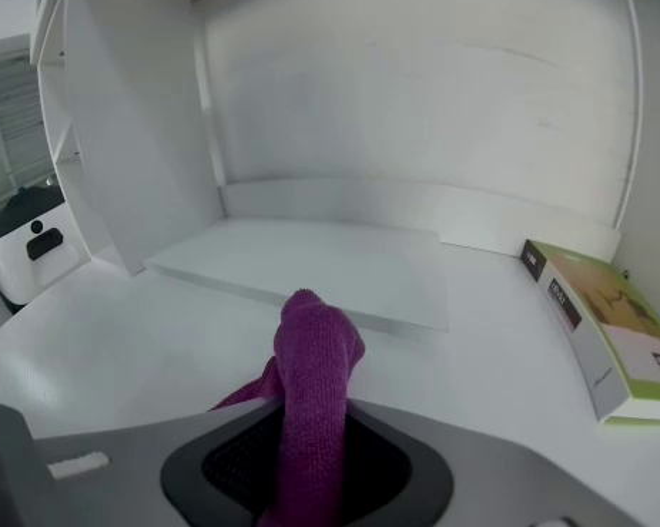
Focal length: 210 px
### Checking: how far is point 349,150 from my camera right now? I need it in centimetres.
Depth: 30.8 centimetres.

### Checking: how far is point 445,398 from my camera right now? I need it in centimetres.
Depth: 10.6 centimetres.

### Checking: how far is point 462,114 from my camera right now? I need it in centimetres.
Depth: 23.2 centimetres.

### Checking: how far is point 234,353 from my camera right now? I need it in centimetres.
Depth: 14.1 centimetres.

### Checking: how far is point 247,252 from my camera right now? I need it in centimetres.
Depth: 26.2 centimetres.

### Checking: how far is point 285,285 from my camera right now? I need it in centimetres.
Depth: 19.3 centimetres.

